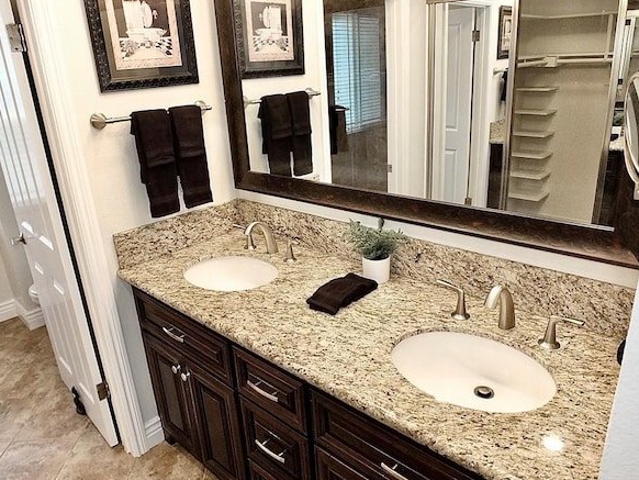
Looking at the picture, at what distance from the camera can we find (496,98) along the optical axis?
136 centimetres

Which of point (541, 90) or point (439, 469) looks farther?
point (541, 90)

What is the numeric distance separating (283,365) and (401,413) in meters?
0.35

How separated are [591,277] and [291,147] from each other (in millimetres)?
1196

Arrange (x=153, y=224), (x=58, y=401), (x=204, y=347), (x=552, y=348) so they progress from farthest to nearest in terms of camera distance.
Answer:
(x=58, y=401)
(x=153, y=224)
(x=204, y=347)
(x=552, y=348)

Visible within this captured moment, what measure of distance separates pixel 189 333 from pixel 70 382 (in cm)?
123

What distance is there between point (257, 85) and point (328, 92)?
36 cm

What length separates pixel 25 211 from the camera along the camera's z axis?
7.24ft

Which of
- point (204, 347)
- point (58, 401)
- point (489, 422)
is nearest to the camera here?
point (489, 422)

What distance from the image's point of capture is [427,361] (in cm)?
137

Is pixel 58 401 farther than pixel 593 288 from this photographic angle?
Yes

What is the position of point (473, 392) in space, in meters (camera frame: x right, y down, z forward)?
(0.41, 0.40, 1.31)

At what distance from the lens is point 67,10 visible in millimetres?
1610

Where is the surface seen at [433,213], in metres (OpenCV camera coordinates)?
(0.36, -0.08, 1.58)

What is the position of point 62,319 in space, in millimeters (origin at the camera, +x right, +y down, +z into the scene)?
(-1164, 357, 2209)

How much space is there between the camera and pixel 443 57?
4.74ft

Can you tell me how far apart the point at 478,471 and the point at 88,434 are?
2063 millimetres

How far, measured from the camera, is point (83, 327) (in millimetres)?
1999

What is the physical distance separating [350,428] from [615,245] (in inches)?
31.4

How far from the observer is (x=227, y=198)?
2.25 metres

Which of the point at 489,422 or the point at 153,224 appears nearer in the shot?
the point at 489,422

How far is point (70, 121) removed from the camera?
167 cm

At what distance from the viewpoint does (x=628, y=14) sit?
3.61 feet
